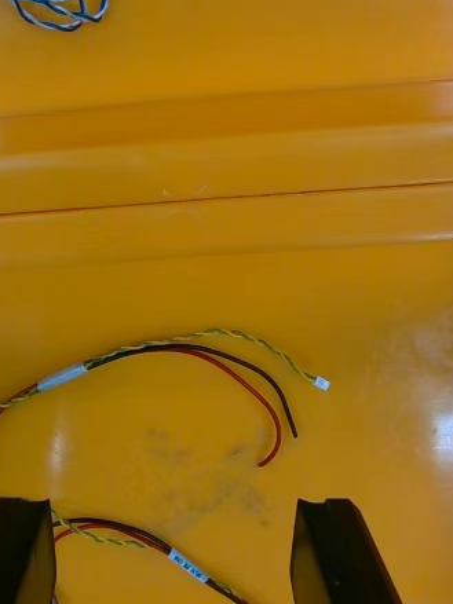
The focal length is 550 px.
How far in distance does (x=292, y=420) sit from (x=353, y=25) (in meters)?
0.156

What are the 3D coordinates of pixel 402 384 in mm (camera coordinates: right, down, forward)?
(72, 33, 235)

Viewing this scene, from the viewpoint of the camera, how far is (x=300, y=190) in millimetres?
134

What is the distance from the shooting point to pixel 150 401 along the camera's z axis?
9.16 inches

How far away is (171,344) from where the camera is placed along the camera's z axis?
0.221 m

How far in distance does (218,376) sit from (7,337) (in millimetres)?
88

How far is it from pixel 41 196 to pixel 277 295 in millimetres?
109

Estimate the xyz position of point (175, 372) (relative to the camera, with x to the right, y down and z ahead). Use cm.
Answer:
(-2.1, 2.9, 22.7)

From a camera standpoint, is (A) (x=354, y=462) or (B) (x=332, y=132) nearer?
(B) (x=332, y=132)

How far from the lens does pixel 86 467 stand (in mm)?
246

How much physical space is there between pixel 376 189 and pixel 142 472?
0.561 feet

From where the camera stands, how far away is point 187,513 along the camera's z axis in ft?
0.850

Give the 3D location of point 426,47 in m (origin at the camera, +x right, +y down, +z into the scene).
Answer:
(0.067, -0.085, 0.180)

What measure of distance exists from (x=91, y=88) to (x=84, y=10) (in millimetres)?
25

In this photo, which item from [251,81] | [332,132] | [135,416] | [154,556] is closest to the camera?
[332,132]

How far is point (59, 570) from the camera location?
0.890 feet

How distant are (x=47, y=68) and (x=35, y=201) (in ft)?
0.233

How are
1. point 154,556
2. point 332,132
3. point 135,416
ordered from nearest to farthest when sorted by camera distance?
point 332,132 → point 135,416 → point 154,556

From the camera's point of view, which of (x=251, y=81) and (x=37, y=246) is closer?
(x=37, y=246)

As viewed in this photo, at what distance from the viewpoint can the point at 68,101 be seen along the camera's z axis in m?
0.180

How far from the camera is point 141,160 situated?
12.9cm

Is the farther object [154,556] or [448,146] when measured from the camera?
[154,556]

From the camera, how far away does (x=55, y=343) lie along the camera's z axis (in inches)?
8.63
